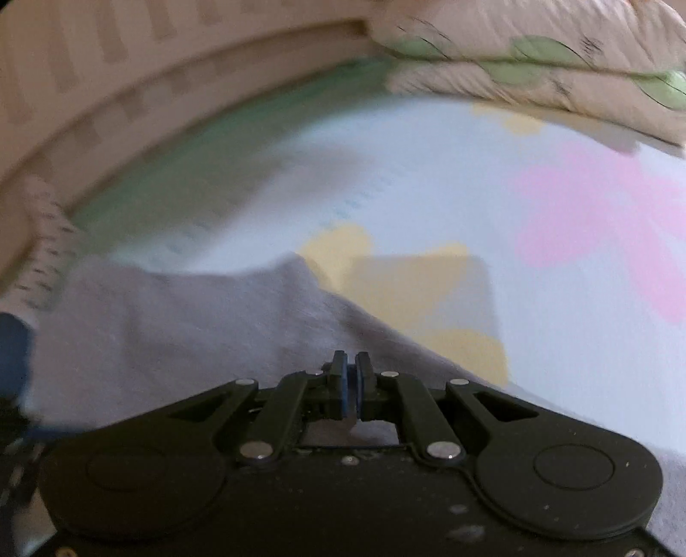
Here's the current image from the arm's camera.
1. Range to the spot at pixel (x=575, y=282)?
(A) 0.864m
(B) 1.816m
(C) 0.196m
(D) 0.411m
C
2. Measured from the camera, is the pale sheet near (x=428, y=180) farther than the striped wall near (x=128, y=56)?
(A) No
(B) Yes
A
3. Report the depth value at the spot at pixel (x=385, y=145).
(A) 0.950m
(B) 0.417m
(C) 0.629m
B
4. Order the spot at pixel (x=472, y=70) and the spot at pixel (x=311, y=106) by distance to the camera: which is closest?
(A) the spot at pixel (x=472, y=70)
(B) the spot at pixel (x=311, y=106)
A
